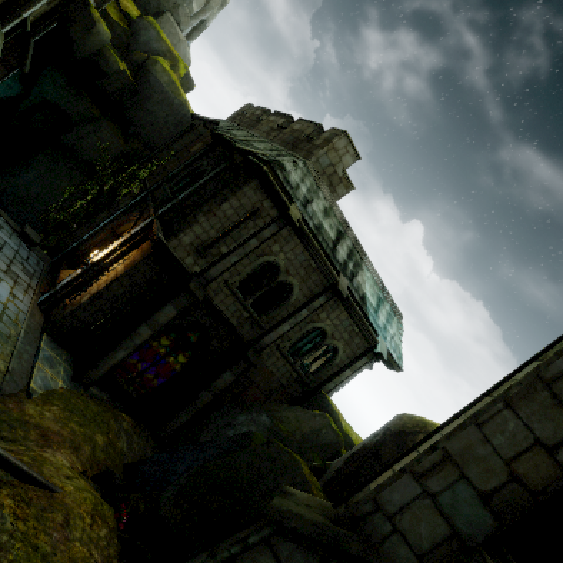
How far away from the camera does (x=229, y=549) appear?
4.34m

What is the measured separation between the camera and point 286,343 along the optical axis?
18850 mm

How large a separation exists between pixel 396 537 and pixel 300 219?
42.4 ft

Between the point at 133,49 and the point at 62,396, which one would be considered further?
the point at 133,49

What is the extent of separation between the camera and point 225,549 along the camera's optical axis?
14.3ft

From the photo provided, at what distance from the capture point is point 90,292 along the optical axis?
52.7 feet

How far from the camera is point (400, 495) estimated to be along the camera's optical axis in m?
4.30

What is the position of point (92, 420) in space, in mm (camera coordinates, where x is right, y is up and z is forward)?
(-5907, -4237, 14245)

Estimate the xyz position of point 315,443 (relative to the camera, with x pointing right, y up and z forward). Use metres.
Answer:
(1.10, -5.64, 17.00)

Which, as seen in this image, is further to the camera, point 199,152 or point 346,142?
point 199,152

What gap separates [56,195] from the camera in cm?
2319

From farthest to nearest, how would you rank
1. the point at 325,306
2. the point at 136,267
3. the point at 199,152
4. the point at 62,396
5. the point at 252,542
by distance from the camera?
the point at 199,152 → the point at 325,306 → the point at 136,267 → the point at 62,396 → the point at 252,542

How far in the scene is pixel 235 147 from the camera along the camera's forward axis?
16.6 meters

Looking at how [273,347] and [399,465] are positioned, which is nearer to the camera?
[399,465]

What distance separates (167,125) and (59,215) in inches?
317

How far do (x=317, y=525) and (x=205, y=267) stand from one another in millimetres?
12729

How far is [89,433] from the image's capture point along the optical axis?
43.8 ft

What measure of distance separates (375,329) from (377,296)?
1.47 metres

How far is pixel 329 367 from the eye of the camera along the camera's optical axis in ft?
66.1

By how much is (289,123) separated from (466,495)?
20.9 m

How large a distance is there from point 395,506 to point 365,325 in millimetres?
15354

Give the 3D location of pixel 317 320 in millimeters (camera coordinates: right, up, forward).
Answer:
(1391, -1485, 18865)

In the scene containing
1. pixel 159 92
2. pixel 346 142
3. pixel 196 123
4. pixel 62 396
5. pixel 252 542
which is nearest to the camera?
pixel 252 542
